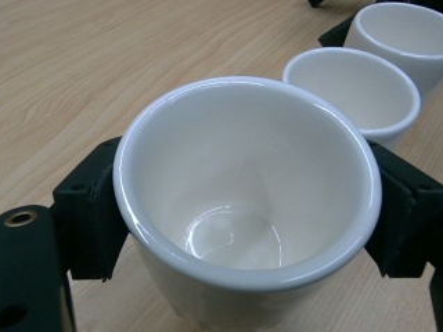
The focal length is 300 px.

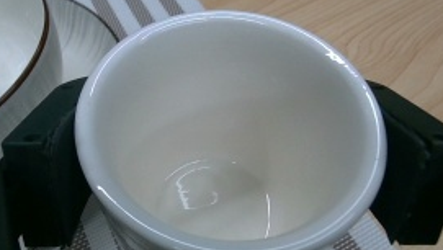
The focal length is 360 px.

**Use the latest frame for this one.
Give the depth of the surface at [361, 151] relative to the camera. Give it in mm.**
Close to 85 millimeters.

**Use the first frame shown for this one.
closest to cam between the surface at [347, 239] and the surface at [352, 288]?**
The surface at [347, 239] is nearer the lens.

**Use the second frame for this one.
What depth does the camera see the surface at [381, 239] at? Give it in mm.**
Estimated at 177 millimeters.

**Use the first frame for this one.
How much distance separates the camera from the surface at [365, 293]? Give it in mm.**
153 millimeters.

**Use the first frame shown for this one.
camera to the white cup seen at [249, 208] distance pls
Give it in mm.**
The camera is 138 millimeters from the white cup seen at [249, 208].

